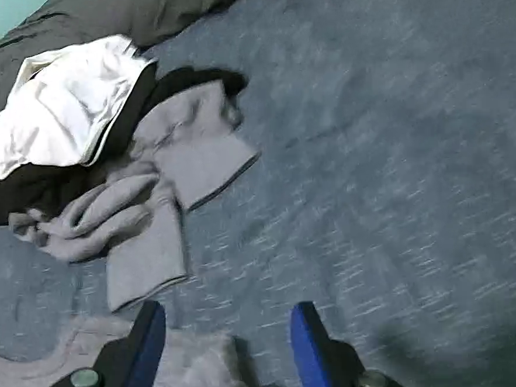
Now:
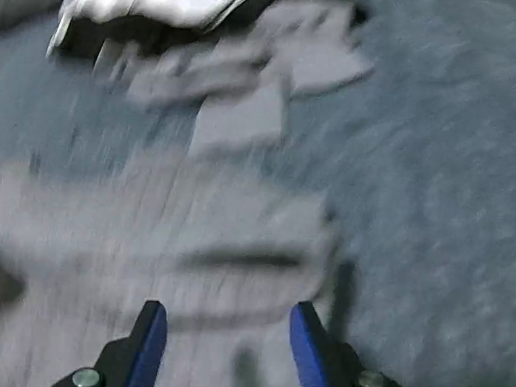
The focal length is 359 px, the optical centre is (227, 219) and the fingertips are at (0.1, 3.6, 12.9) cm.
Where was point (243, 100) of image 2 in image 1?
[143, 235]
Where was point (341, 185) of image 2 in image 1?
[252, 301]
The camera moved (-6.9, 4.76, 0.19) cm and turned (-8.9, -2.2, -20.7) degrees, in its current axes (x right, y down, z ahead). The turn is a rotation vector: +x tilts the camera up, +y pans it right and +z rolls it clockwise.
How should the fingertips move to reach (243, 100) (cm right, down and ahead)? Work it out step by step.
Match in image 1: (143, 235)
Lens distortion: small
Corrected for the turn = (143, 235) rotated by (8.9, 2.2, 20.7) degrees = (166, 152)
Disparity in x = 166 - 243 = -77 px
Pixels from centre = 166 - 227 = -61 px
Depth = (focal length * move right - pixels from centre * move ahead) / disparity = (359 * (-6.9) - (-61) * 0.19) / (-77) = (-2477.1 - (-11.59)) / (-77) = -2465.51 / (-77) = 32.0 cm
Right of the camera: about 1.5 cm
Down from the camera: about -11.1 cm
From the fingertips = (right, down, depth) - fingertips = (1.5, -11.1, 32.0) - (0.1, 3.6, 12.9) = (1.4, -14.7, 19.1) cm
Is that point where the fingertips would close? no
